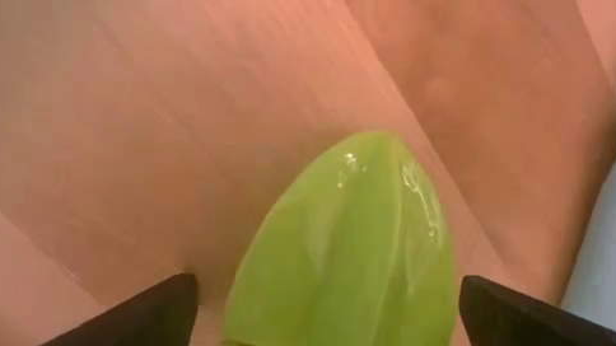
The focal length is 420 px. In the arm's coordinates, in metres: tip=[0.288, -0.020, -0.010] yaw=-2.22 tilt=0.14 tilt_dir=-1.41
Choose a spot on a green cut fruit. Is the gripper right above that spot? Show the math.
Green cut fruit: pixel (340, 311)
Spot straight below the gripper: (335, 296)
Offset right in the image ≈ -0.004 m
Offset up in the image ≈ 0.009 m (as if seen from straight overhead; perspective puts the point's pixel below the landing spot)
Image right, in the arm's axes = (cos(yaw), sin(yaw)) = (cos(-2.22), sin(-2.22)) = (-0.605, -0.797)
Image up, in the arm's axes = (-sin(yaw), cos(yaw)) = (0.797, -0.605)
Move = offset right * image right + offset up * image up = -0.004 * (-0.605, -0.797) + 0.009 * (0.797, -0.605) = (0.010, -0.002) m
New position = tip + move = (0.288, -0.020) + (0.010, -0.002) = (0.298, -0.022) m
Distance to move = sqrt(0.010^2 + (-0.002)^2) = 0.010 m
Lined up (within 0.02 m)? 0.010 < 0.02, so yes
